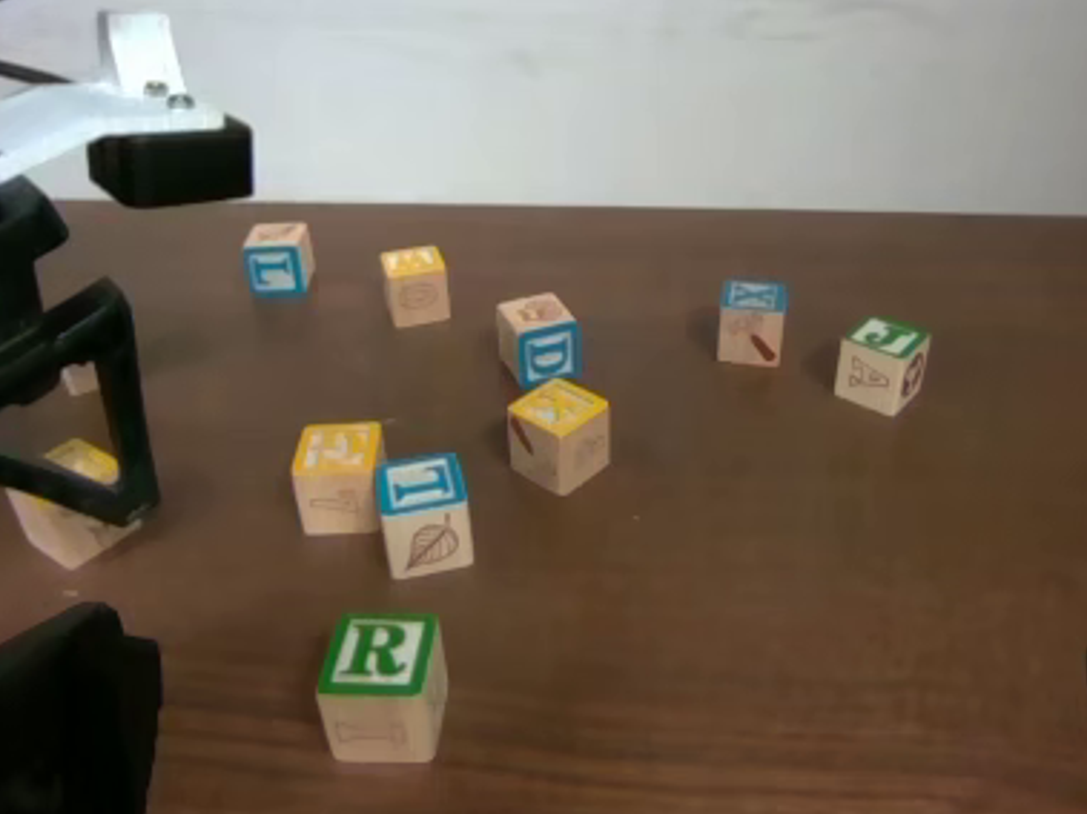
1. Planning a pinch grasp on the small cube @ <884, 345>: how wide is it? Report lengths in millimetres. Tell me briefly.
Edge to edge, the small cube @ <884, 345> spans 36 mm.
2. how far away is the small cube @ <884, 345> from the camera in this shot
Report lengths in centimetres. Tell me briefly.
The small cube @ <884, 345> lies at roughly 41.3 cm from the camera.
